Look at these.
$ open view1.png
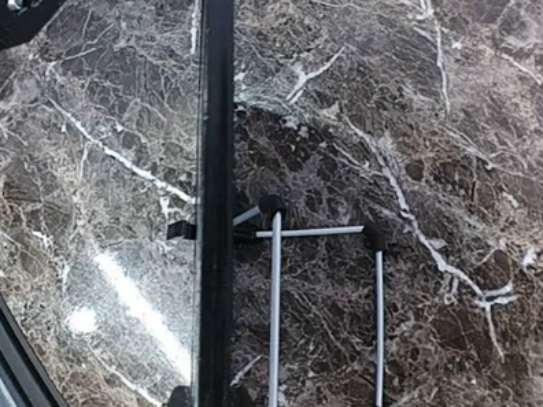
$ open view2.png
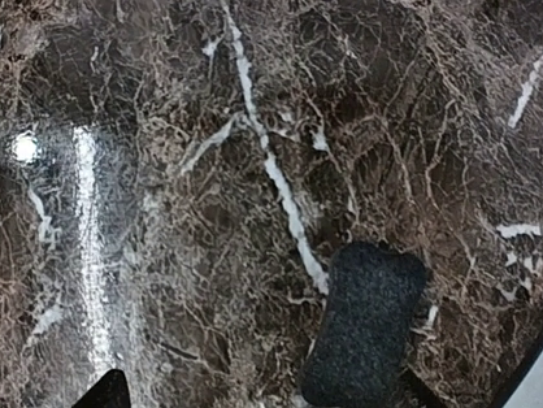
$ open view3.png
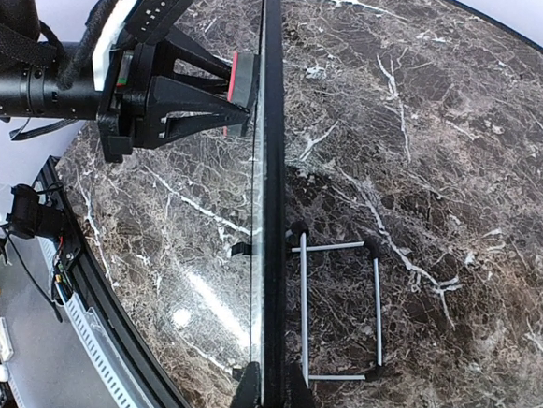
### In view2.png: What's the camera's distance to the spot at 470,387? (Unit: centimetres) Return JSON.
{"value_cm": 18.3}

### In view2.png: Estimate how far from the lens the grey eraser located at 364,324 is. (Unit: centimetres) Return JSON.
{"value_cm": 16.9}

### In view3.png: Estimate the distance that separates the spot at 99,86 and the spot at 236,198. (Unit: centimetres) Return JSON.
{"value_cm": 27.0}

